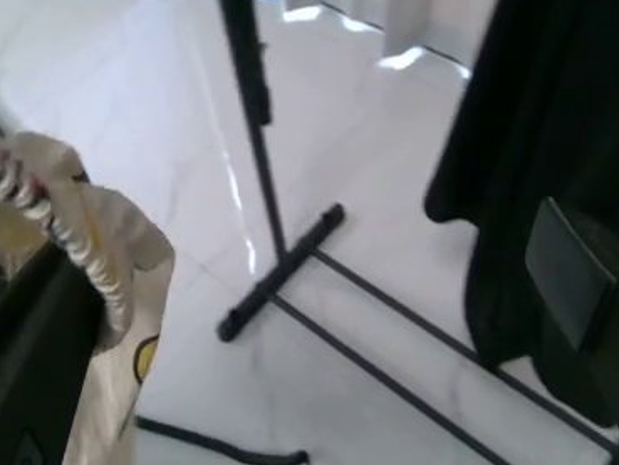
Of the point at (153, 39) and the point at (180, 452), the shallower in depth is the point at (180, 452).
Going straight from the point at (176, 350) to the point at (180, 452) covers 0.7ft.
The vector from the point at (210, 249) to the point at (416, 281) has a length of 1.6ft.
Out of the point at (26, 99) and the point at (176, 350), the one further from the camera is the point at (26, 99).
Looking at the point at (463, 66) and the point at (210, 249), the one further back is the point at (463, 66).
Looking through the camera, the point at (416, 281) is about 3.9ft away.
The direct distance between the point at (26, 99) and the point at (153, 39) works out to 1.4ft.
